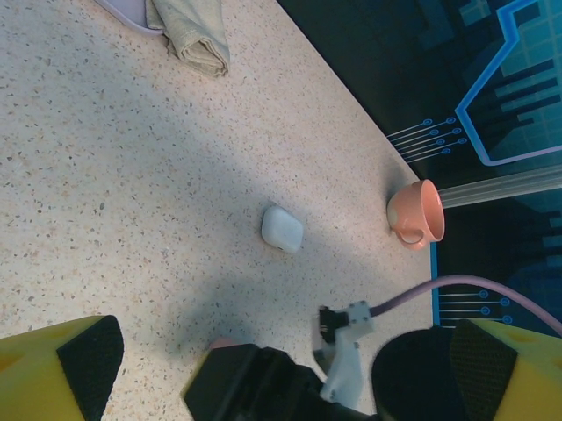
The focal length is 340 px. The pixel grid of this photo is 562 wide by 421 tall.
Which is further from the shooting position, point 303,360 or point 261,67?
point 261,67

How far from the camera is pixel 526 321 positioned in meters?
0.69

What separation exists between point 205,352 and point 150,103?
23.1 centimetres

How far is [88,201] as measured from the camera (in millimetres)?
255

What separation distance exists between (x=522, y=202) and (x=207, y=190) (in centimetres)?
77.3

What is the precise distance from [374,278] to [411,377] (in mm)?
439

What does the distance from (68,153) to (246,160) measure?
18.5 cm

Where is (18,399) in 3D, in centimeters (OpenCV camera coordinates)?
(-4.8, 3.4, 6.1)

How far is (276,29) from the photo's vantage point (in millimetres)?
493

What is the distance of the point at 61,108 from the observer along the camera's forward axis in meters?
0.25

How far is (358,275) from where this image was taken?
1.751 feet

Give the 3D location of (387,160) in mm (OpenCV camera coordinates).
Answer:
(224, -103, 716)

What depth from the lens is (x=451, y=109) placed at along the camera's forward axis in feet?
2.14

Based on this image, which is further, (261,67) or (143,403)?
(261,67)

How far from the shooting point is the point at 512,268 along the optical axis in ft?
2.44

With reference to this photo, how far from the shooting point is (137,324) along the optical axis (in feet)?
0.87

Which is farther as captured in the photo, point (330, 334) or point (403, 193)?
point (403, 193)
